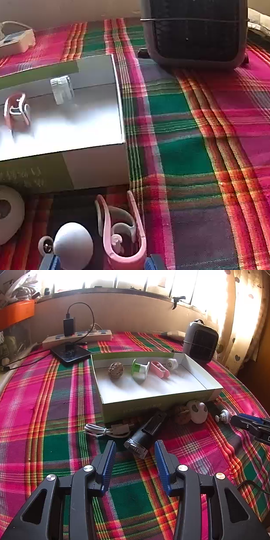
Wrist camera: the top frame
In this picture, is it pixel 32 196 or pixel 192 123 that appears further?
pixel 192 123

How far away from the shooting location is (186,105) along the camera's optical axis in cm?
25.0

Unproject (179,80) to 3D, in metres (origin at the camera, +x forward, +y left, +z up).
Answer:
(0.289, -0.049, 0.061)

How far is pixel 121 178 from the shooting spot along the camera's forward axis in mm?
171

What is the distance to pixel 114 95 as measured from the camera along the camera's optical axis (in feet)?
0.874

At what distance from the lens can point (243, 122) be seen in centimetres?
22.3

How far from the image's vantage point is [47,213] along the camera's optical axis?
160mm

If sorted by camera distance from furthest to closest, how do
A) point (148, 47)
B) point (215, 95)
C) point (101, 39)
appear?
point (101, 39) → point (148, 47) → point (215, 95)

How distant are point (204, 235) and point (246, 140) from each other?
0.097 metres

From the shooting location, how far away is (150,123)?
227 millimetres

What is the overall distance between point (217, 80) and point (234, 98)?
0.128 feet

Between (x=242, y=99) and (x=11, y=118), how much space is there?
0.227 m

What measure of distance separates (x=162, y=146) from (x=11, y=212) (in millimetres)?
118

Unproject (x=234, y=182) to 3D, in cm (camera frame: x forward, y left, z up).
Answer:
(17.2, -6.8, -2.9)

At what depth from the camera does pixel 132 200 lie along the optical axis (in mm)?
147

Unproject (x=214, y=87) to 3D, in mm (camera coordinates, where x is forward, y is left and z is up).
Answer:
(274, -85, 53)

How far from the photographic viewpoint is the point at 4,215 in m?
0.141

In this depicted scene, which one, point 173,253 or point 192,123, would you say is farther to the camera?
point 192,123

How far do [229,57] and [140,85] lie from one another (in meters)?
0.107

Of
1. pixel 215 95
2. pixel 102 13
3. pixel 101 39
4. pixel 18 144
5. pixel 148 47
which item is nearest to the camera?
pixel 18 144

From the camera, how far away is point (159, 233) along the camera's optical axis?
0.477 feet

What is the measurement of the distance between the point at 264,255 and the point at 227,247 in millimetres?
23

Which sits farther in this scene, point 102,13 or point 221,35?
point 102,13
